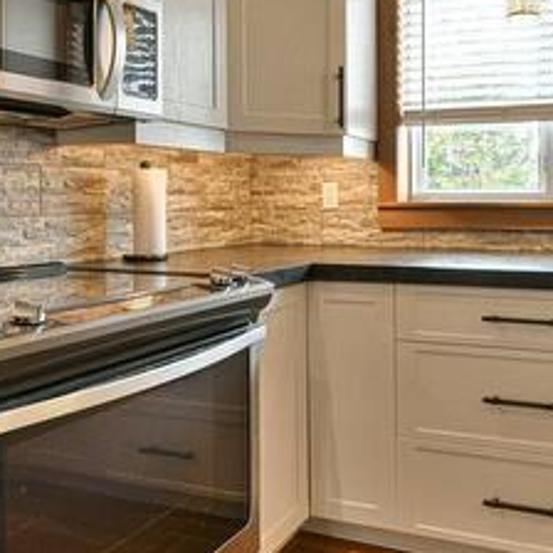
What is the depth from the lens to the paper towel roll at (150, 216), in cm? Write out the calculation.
Opposite edges: (150, 162), (149, 259)
True span parallel to the image plane ≈ 30.1 cm
Span in the image = √((150 − 149)² + (259 − 162)²) = 97 px
Focal length ≈ 740 px
Distance from the camera = focal length × true span ÷ span in the image = 740 × 30.1 ÷ 97 = 229.6 cm
